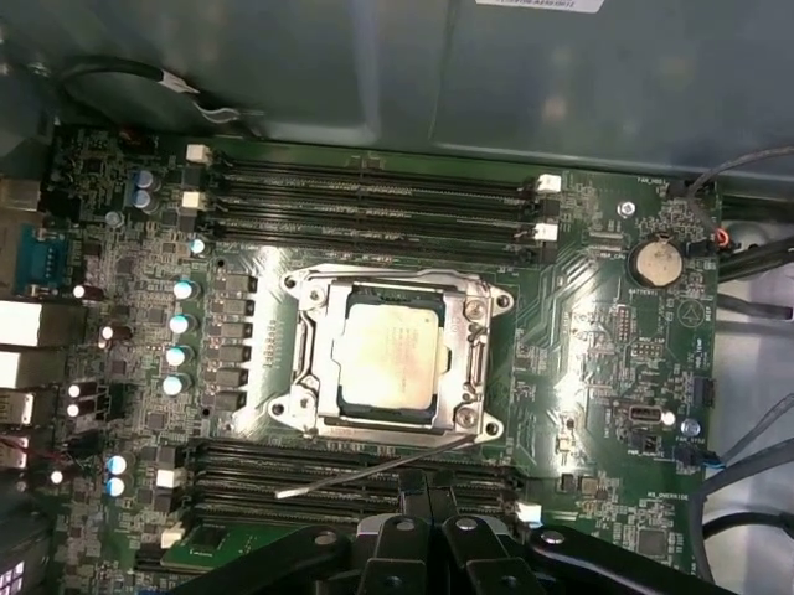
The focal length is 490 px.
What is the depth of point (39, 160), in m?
0.211
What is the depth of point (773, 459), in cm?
17.2
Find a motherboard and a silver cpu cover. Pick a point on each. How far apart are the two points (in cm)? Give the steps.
Motherboard: at (310, 315), depth ≈ 21.5 cm
Silver cpu cover: at (390, 362), depth ≈ 20.9 cm
Difference across the image ≈ 4.0 cm
Depth difference = 21.5 − 20.9 = 0.6 cm
Distance = √(difference across the image² + depth difference²) = √(4.0² + 0.6²) = 4.0 cm
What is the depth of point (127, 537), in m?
0.213
